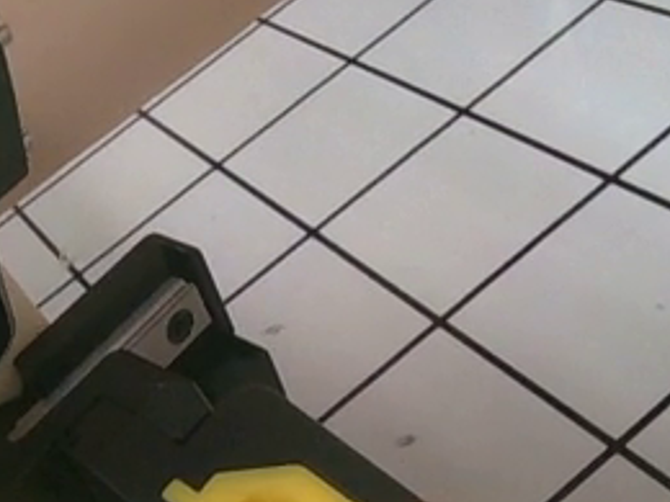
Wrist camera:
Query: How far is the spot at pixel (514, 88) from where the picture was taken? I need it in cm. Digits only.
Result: 53.4
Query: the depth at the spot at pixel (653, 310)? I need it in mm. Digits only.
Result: 403
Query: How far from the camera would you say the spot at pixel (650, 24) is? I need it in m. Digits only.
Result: 0.530
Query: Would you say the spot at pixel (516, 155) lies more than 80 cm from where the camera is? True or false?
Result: false
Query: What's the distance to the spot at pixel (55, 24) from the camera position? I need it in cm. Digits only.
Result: 68.4
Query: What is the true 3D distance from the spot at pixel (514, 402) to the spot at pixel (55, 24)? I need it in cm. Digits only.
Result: 43.8
